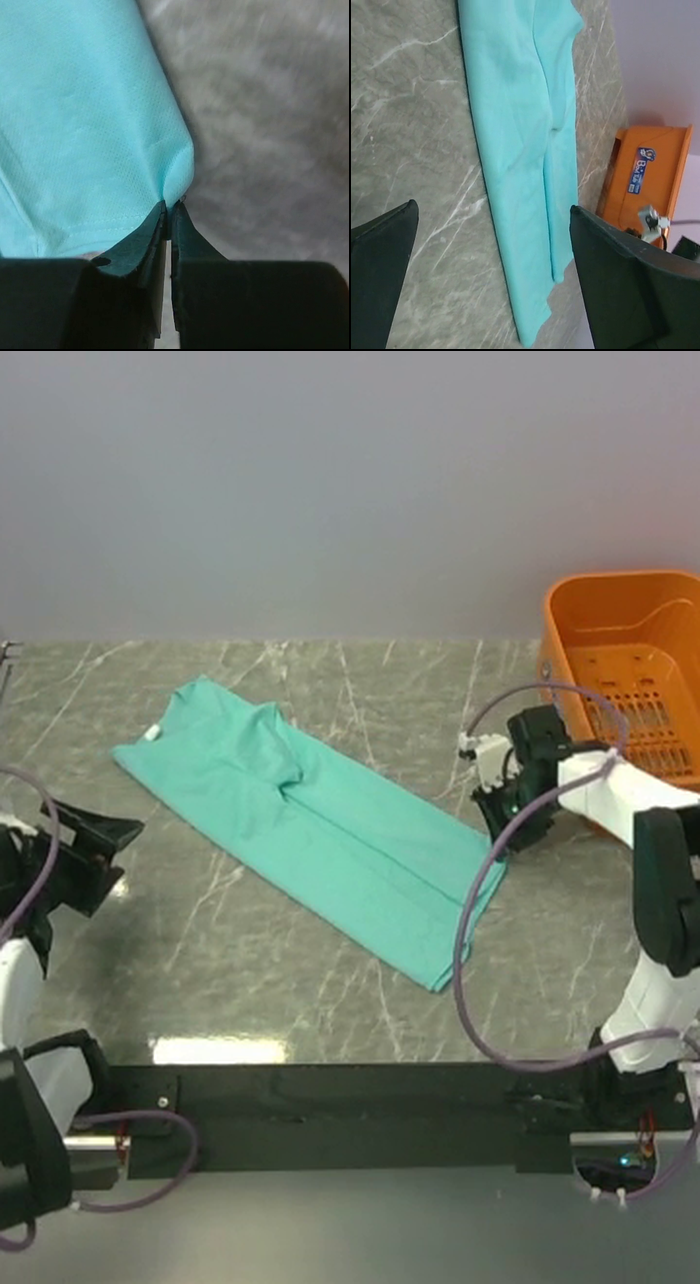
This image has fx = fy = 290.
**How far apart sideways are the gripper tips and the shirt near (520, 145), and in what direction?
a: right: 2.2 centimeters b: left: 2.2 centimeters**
a: right: 2.2 centimeters

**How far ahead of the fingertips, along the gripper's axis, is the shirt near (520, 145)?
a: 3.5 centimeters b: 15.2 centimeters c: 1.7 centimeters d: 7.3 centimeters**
b: 15.2 centimeters

